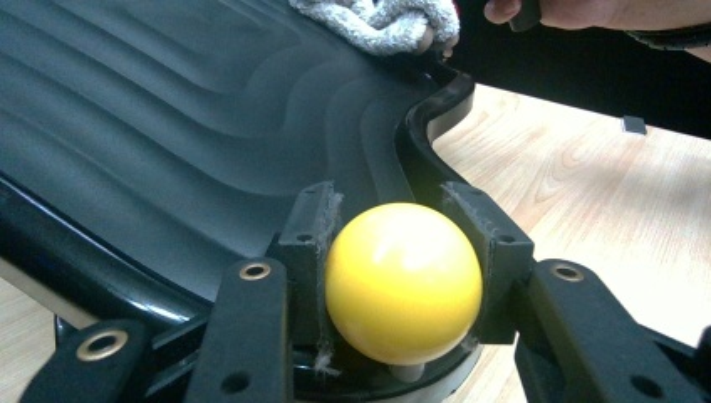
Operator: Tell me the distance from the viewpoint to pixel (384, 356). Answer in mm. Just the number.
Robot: 77
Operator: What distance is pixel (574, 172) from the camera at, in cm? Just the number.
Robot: 35.6
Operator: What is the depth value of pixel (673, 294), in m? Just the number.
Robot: 0.238
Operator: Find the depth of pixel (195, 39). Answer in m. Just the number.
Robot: 0.236
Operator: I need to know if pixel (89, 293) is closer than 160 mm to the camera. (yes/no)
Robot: Yes
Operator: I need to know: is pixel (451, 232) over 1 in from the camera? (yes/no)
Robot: Yes
